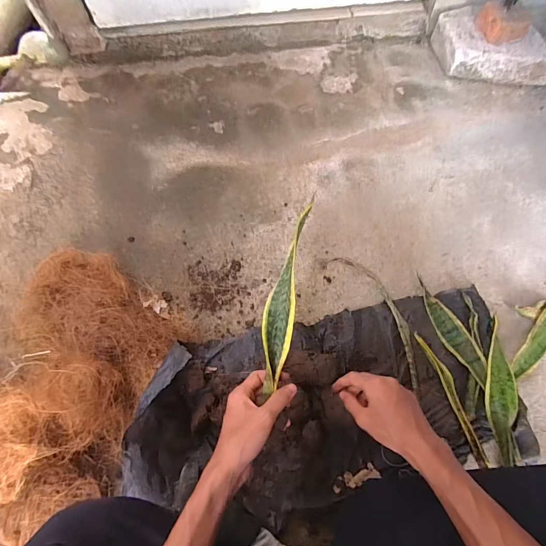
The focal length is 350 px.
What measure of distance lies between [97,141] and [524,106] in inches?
39.81

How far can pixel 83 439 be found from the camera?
1.681 ft

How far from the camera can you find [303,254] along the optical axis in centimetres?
69.2

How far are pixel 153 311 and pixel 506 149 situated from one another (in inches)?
33.23

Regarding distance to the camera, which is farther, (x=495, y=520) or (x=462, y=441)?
(x=462, y=441)

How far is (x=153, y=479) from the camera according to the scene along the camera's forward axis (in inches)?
20.19

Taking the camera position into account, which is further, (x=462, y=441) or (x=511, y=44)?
(x=511, y=44)

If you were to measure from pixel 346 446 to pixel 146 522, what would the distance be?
31.4 centimetres

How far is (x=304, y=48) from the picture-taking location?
962 mm

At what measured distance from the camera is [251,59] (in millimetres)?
945

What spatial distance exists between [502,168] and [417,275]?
35.6 cm

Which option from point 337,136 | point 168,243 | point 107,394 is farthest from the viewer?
point 337,136

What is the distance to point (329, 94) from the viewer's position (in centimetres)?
88.8

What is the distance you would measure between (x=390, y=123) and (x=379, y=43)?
268 millimetres

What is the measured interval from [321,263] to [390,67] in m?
0.588

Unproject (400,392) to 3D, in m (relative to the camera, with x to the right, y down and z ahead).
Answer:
(0.161, 0.153, 0.421)

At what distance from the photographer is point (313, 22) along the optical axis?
0.950 meters

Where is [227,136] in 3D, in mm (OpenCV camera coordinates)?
(-101, -301, 831)

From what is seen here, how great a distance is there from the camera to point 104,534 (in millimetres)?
318

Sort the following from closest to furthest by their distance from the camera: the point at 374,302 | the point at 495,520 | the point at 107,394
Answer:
the point at 495,520, the point at 107,394, the point at 374,302

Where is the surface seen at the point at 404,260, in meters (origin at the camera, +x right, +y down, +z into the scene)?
(0.261, -0.019, 0.686)

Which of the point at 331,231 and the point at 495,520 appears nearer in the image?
the point at 495,520

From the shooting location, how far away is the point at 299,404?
0.527 m
